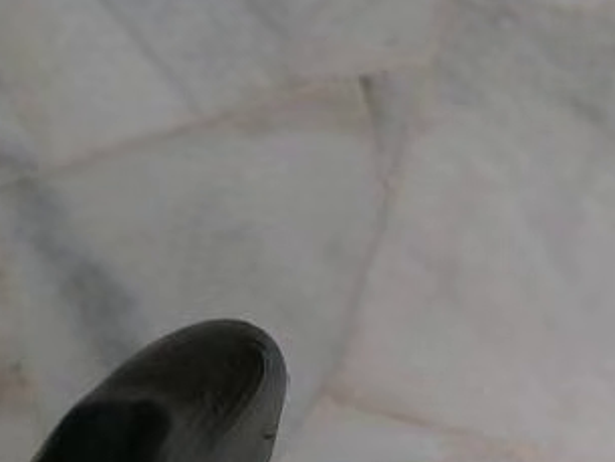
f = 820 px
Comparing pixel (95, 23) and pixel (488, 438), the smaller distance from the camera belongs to pixel (488, 438).
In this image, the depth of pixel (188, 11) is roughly 77.2 cm.
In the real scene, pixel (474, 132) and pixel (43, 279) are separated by 38.9 cm, point to point.
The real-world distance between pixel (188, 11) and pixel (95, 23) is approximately 8.4 cm.
